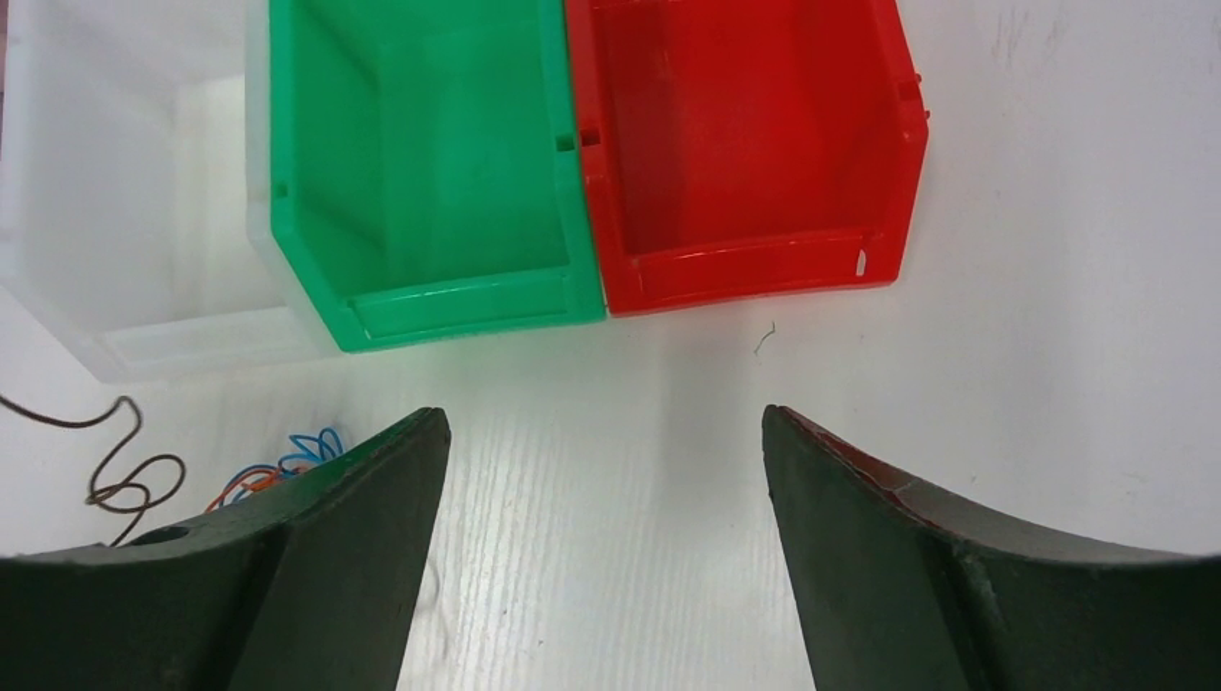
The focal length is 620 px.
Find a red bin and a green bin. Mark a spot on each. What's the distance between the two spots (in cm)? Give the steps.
Red bin: at (752, 118), depth ≈ 30.1 cm
Green bin: at (429, 222), depth ≈ 31.2 cm
Gap in the image plane ≈ 16.7 cm
Depth gap = 31.2 - 30.1 = 1.1 cm
Distance = √(gap in the image plane² + depth gap²) = √(16.7² + 1.1²) = 16.7 cm
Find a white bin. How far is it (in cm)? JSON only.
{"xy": [133, 269], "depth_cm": 30.1}
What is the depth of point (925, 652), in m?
0.073
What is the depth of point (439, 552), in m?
0.289
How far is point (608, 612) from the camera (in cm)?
27.6
